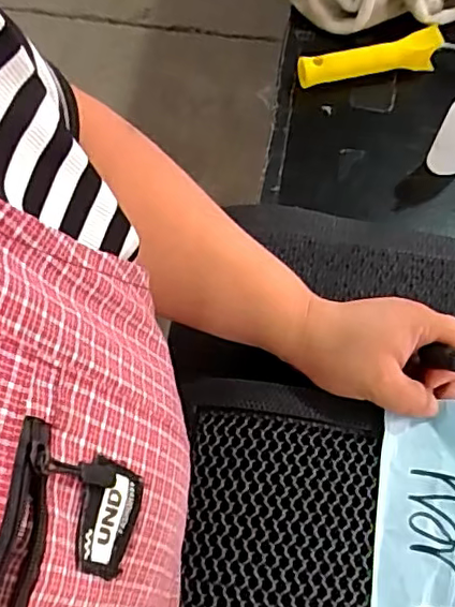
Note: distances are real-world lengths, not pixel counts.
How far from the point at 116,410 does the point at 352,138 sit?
16.93 inches

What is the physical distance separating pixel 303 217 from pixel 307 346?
0.16 m

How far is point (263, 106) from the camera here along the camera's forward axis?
68.91 inches

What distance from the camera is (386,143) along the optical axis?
578 millimetres

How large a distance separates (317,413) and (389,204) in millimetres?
229

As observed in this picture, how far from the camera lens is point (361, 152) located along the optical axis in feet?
1.87

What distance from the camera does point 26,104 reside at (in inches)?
8.86

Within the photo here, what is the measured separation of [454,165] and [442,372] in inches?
8.90

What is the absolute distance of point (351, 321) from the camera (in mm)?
407

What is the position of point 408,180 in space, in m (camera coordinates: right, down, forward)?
(0.161, -0.108, 0.563)

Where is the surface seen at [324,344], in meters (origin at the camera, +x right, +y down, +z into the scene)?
(0.063, 0.028, 0.401)

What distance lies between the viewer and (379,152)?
0.57 metres

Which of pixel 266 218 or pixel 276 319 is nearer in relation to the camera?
pixel 276 319

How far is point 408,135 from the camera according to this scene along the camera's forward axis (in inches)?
22.85

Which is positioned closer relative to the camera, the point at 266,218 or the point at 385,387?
the point at 385,387

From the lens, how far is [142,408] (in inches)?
9.44

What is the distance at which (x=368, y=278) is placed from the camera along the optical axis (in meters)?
0.51

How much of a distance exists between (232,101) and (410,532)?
158.4 centimetres

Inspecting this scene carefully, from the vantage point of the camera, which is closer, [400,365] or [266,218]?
[400,365]

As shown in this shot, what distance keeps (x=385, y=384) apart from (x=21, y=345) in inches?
10.51

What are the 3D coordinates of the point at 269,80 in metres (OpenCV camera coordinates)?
(0.117, -0.607, 1.754)
